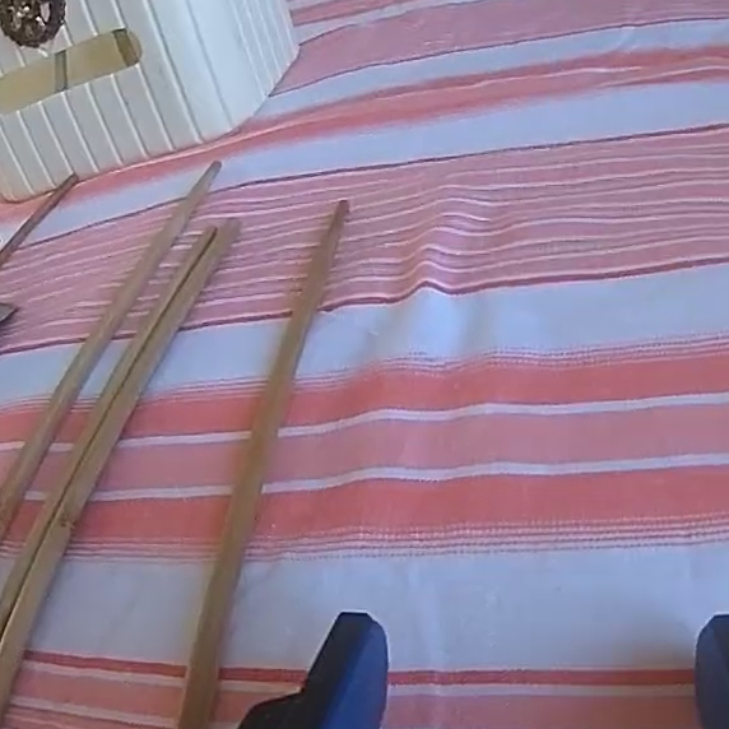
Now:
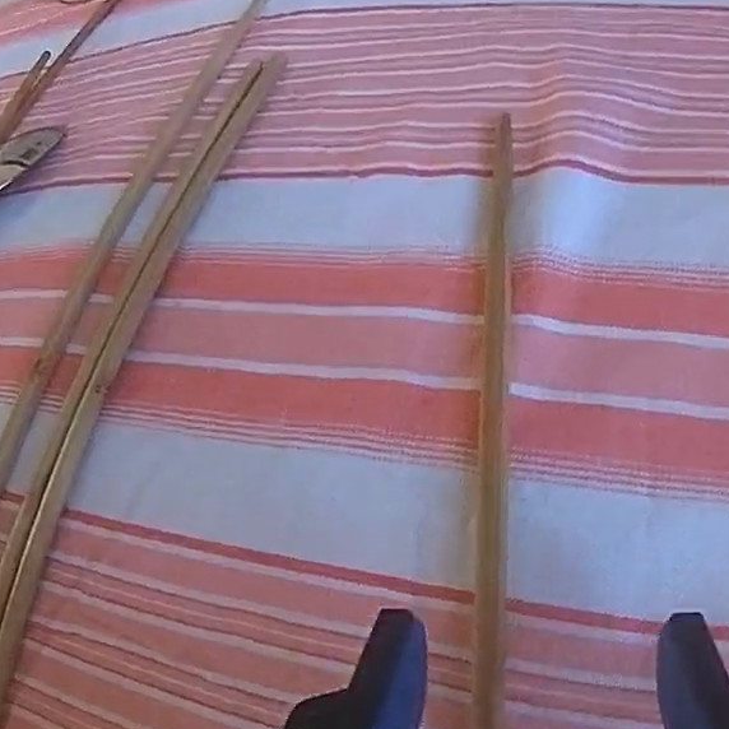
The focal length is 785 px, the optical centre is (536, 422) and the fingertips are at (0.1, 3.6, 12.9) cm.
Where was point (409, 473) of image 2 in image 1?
[420, 565]
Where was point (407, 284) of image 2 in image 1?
[388, 396]
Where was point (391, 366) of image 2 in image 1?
[384, 467]
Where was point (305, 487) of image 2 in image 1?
[299, 598]
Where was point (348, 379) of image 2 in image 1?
[337, 487]
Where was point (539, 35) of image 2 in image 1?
[484, 176]
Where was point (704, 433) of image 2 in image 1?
[727, 478]
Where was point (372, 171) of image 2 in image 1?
[339, 305]
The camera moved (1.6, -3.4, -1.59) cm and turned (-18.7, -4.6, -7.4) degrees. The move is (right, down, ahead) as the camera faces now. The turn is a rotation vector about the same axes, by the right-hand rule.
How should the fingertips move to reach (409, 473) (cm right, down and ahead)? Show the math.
Same point in image 1: (420, 565)
Lens distortion: small
Without the rotation = (420, 565) rotated by (18.7, 4.6, 7.4) degrees = (484, 295)
Shift in y = 295 − 473 = -178 px
Pixels from centre = 295 − 422 = -127 px
Depth = (focal length × move down − pixels from centre × move ahead) / shift = (785 × (-3.4) − (-127) × (-1.59)) / (-178) = (-2669 − 201.93) / (-178) = -2870.93 / (-178) = 16.1 cm
Right of the camera = (x − centre x) × depth / focal length = (409 − 536) × 16.1 / 785 = -2.6 cm
Down from the camera = (y − centre y) × depth / focal length = (473 − 422) × 16.1 / 785 = 1.0 cm
From the fingertips = (right, down, depth) − fingertips = (-2.6, 1.0, 16.1) − (0.1, 3.6, 12.9) = (-2.7, -2.6, 3.2) cm
Between the fingers? no
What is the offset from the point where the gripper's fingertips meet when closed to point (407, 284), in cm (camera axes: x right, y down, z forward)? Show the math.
Same point in image 1: (388, 396)
Lens distortion: small
Without the rotation = (388, 396) rotated by (18.7, 4.6, 7.4) degrees = (467, 113)
Shift in y = 113 − 284 = -171 px
Pixels from centre = 113 − 422 = -309 px
Depth = (focal length × move down − pixels from centre × move ahead) / shift = (785 × (-3.4) − (-309) × (-1.59)) / (-171) = (-2669 − 491.31) / (-171) = -3160.31 / (-171) = 18.5 cm
Right of the camera = (x − centre x) × depth / focal length = (407 − 536) × 18.5 / 785 = -3.0 cm
Down from the camera = (y − centre y) × depth / focal length = (284 − 422) × 18.5 / 785 = -3.3 cm
From the fingertips = (right, down, depth) − fingertips = (-3.0, -3.3, 18.5) − (0.1, 3.6, 12.9) = (-3.1, -6.9, 5.6) cm
Between the fingers? no
